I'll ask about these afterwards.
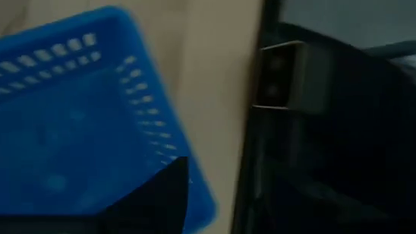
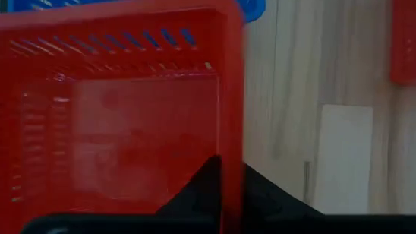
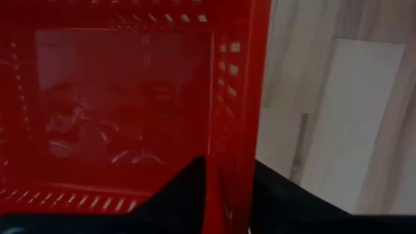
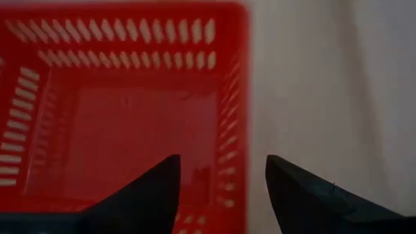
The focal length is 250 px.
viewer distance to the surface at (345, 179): 16.8 cm
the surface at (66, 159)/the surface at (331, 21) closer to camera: The surface at (66, 159)
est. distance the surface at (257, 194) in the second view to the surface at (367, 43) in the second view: 22.0 cm
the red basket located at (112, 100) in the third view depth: 16.6 cm
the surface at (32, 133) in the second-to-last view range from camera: 17.5 cm
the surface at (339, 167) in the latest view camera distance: 17.0 cm
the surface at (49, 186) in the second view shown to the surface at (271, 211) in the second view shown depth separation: 11.4 cm
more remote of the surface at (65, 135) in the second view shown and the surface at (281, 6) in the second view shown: The surface at (281, 6) in the second view shown
